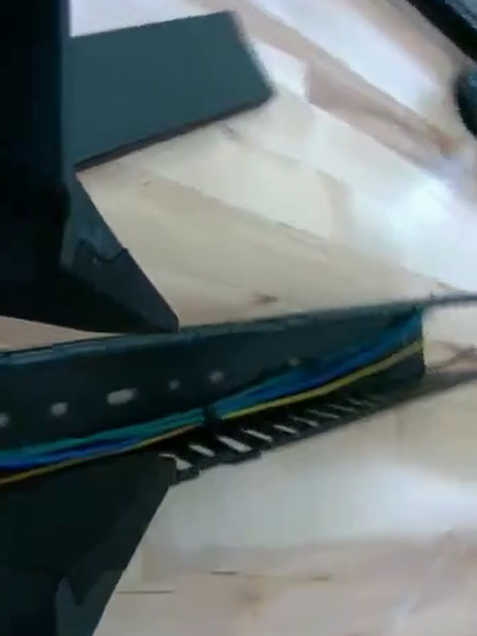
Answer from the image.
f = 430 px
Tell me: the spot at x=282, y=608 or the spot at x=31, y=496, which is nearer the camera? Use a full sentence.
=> The nearer to the camera, of the spot at x=282, y=608 and the spot at x=31, y=496, is the spot at x=31, y=496.
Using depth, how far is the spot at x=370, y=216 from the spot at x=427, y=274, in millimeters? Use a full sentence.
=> A string stretched from the spot at x=370, y=216 to the spot at x=427, y=274 would measure 70 millimeters.
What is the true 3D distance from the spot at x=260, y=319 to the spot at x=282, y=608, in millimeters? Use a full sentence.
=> The spot at x=260, y=319 and the spot at x=282, y=608 sit about 151 millimeters from each other.
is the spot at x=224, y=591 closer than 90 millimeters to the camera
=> Nope
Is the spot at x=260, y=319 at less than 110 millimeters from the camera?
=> Nope
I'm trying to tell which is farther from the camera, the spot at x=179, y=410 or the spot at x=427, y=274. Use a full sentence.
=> Of the spot at x=179, y=410 and the spot at x=427, y=274, the more remote from the camera is the spot at x=427, y=274.
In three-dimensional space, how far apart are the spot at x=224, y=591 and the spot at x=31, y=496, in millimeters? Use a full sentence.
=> The direct distance between the spot at x=224, y=591 and the spot at x=31, y=496 works out to 153 millimeters.
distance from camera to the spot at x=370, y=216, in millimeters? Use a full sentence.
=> In camera coordinates, the spot at x=370, y=216 has a depth of 308 millimeters.
